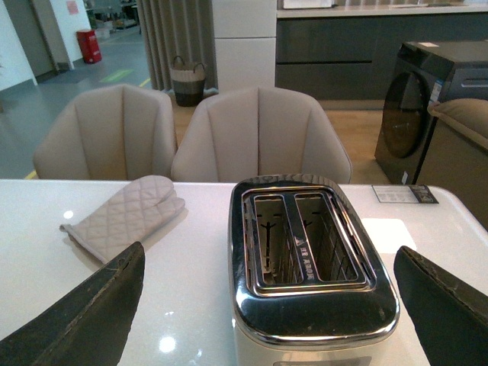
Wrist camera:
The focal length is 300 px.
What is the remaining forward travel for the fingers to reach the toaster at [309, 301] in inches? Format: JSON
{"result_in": 4.1}
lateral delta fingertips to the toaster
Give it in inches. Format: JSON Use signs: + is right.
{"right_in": 1.9}
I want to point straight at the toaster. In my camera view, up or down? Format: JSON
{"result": "down"}
